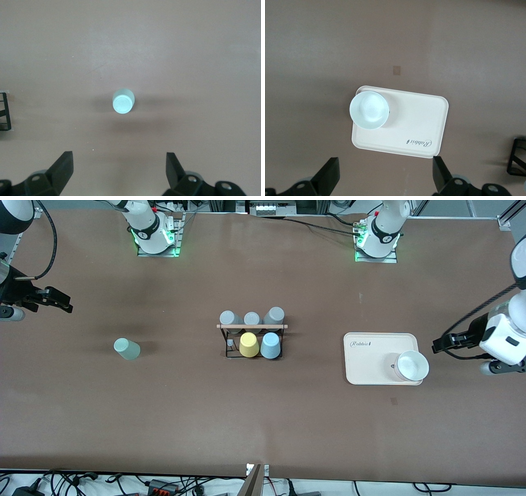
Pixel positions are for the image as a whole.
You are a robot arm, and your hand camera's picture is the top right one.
Please say distance from gripper finger tip until the pale bluish-white cup at <369, 110>. I need it in cm. Round it.
Answer:
Around 37 centimetres, I'd say.
Camera view: the cream tray at <428, 118> left or right of the gripper?
Answer:
Pretty sure it's right.
Teleop check — nudging the hand 20 centimetres forward, would it still be short of the cream tray at <428, 118>?
Answer:
Yes.
